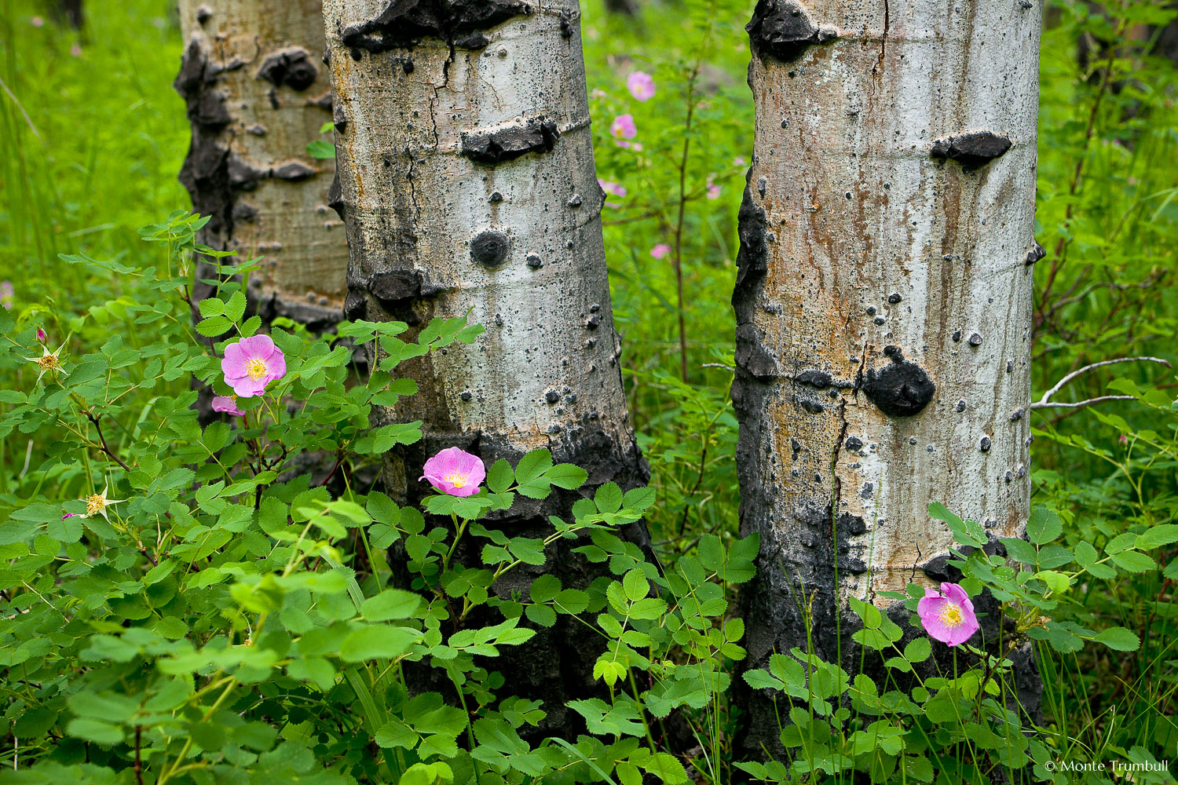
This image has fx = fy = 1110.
- Actual length of the green leaf seen at (377, 643), please. Report lengths in meters.
- About 0.050 m.
- Quick question, how long is the black knot on bark seen at (510, 141), in meters?
- About 0.078 m.
- Confirm or deny: the bare twig seen at (1085, 370) is wider than 0.025 m. (yes/no)
- Yes.
- How do the black knot on bark seen at (510, 141) and the bare twig seen at (1085, 370) compare, which is closer to the camera?
- The black knot on bark.
- Work out how far the green leaf seen at (377, 643) is from the camera's viewpoint. Report lengths in meters.
- About 0.669 m.
